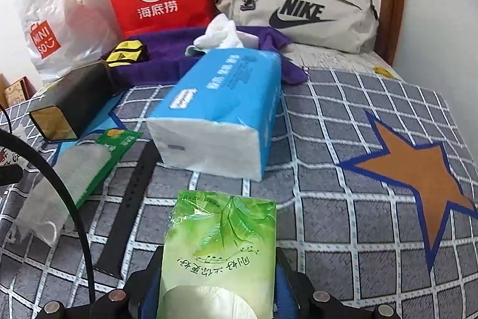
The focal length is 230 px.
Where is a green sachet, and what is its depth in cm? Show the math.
Location: (217, 268)
Opposite edges: (162, 262), (274, 274)
Size in pixels = √((274 − 162)² + (274 − 262)²) = 113 px
Actual size ≈ 5.1 cm
Depth = focal length × actual size ÷ size in pixels = 230 × 5.1 ÷ 113 = 10.4 cm
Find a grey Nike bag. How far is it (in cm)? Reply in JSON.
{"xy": [324, 14], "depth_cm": 31.8}
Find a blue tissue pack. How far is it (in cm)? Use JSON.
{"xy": [213, 125], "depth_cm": 14.9}
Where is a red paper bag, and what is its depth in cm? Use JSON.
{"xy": [164, 1], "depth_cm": 35.8}
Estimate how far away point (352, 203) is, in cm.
14.9
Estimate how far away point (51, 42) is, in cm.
33.3
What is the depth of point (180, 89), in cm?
17.8
